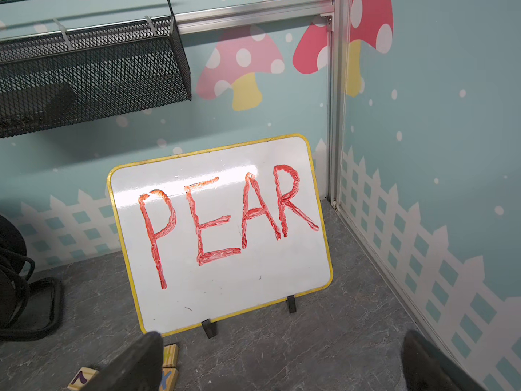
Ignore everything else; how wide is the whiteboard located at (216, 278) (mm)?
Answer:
Something like 352 mm.
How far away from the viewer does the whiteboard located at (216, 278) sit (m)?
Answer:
0.439 m or so.
